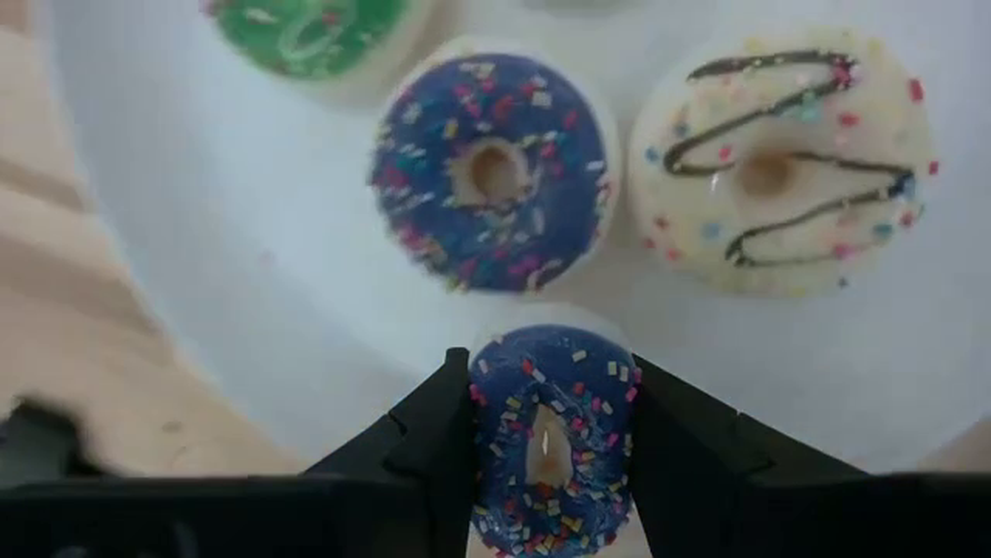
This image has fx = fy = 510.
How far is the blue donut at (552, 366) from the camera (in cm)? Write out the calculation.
Physical span ≈ 2.6 cm
Opposite edges: (477, 441), (630, 441)
Apparent span = 630 - 477 = 153 px
Distance from the camera = focal length × physical span / apparent span = 510 × 2.6 / 153 = 8.7 cm
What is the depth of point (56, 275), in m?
0.153
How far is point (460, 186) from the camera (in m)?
0.101
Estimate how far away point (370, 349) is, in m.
0.129
